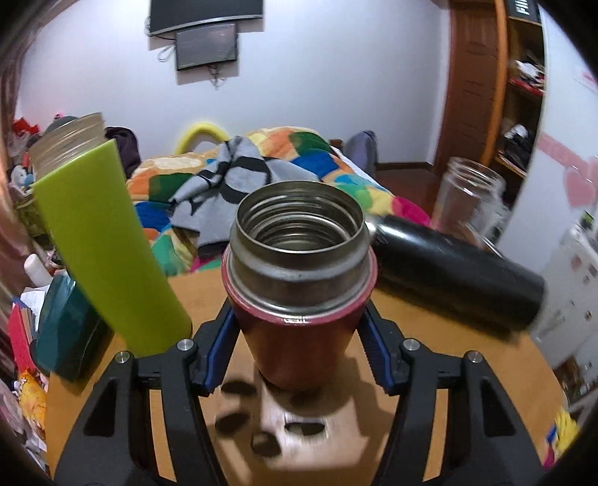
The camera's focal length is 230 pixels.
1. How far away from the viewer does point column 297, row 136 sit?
78.2 centimeters
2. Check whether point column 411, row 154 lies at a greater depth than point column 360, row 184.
yes
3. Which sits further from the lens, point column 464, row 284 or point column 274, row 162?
point column 274, row 162
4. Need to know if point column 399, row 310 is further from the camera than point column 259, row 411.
yes
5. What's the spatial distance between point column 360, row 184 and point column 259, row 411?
54.9 centimeters
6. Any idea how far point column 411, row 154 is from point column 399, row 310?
232.9 centimeters
